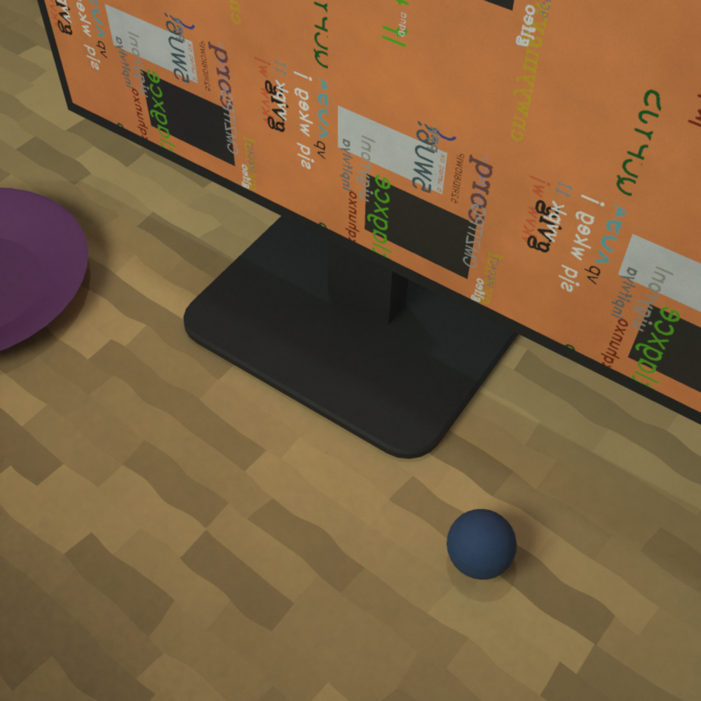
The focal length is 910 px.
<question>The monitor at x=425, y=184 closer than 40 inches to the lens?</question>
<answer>Yes.</answer>
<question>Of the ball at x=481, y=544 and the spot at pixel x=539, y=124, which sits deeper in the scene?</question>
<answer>The ball at x=481, y=544.</answer>
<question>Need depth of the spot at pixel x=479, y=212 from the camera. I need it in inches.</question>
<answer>21.0 inches.</answer>
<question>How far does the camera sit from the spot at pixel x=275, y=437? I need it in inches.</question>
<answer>24.9 inches.</answer>
